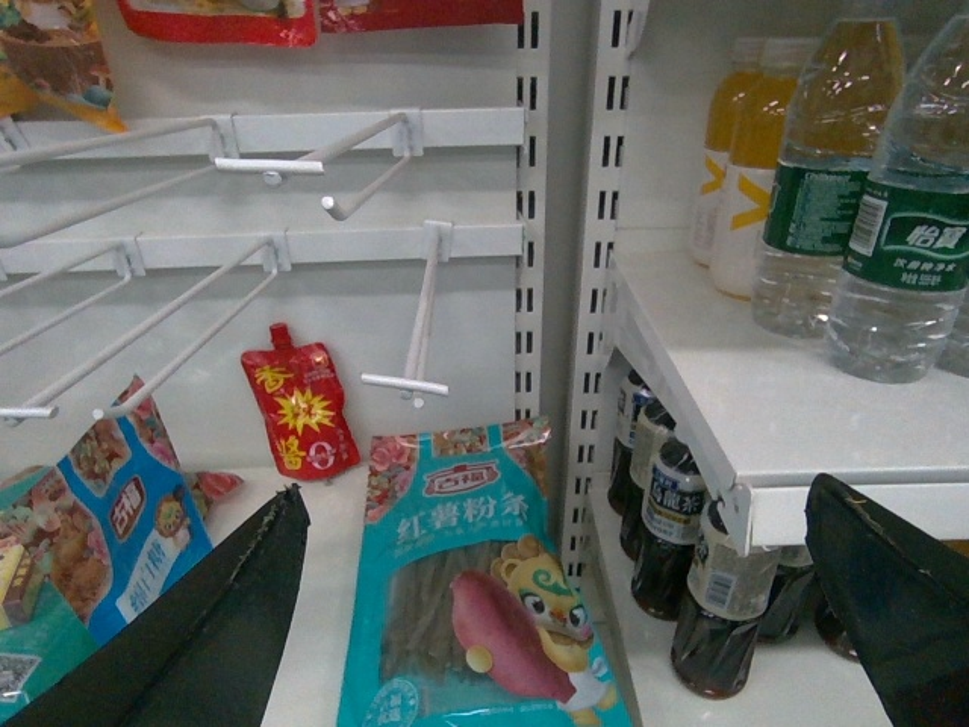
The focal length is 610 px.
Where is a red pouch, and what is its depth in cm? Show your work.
Position in the image: (294, 382)
Endpoints: (263, 413), (341, 387)
Size in the image = √((341 − 263)² + (413 − 387)²) = 82 px
True size ≈ 8.5 cm
Depth = focal length × true size ÷ size in the image = 610 × 8.5 ÷ 82 = 63.2 cm
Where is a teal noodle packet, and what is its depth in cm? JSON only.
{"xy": [473, 632], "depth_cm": 44.5}
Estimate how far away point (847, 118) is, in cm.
35.7
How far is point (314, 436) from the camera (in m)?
0.65
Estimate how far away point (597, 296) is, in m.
0.62
